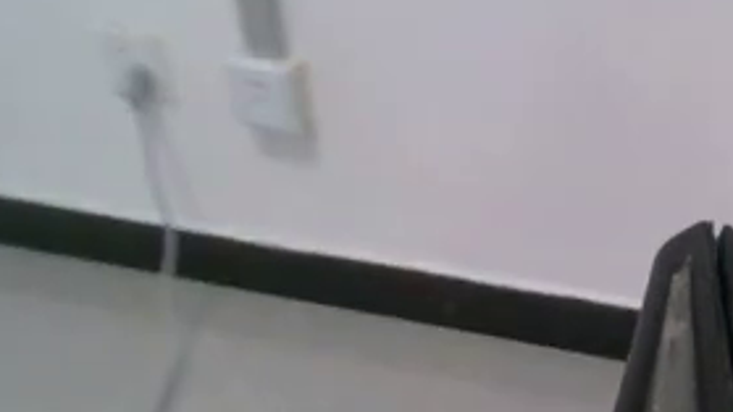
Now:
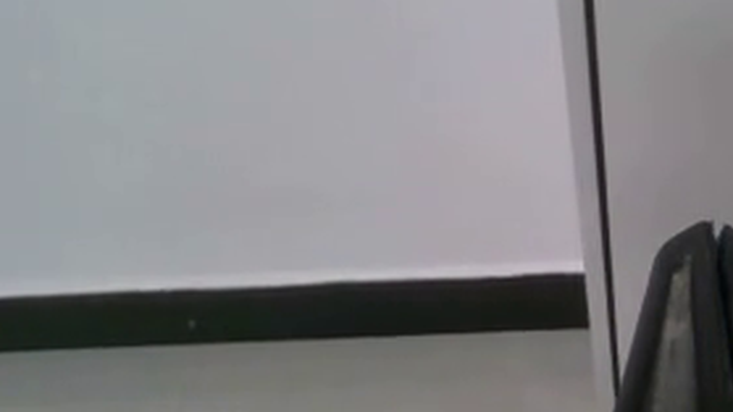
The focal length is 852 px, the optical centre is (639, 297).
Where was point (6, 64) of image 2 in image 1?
[419, 78]
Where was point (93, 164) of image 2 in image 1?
[445, 163]
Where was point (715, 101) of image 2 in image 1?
out of view
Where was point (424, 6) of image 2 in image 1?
out of view
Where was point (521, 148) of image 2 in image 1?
out of view
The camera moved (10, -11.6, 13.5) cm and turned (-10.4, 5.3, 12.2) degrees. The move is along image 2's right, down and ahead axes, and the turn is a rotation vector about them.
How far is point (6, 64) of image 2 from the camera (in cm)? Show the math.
In image 1: (419, 78)
Lens distortion: too large to triangulate
Depth by eye ~ 54.0 cm
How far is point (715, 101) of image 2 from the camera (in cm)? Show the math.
In image 1: out of view, so can't triangulate
Depth by eye ~ 29.2 cm
